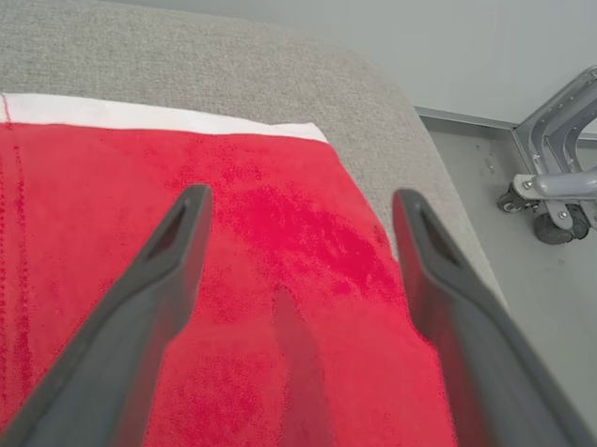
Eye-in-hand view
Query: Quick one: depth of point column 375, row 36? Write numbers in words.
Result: Sixty-two centimetres
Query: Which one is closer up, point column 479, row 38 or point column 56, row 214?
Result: Point column 56, row 214
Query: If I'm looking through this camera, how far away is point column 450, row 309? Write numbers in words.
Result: Seven centimetres
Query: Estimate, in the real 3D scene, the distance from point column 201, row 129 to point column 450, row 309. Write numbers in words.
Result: Thirteen centimetres
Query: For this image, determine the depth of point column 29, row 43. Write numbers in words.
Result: Twenty centimetres
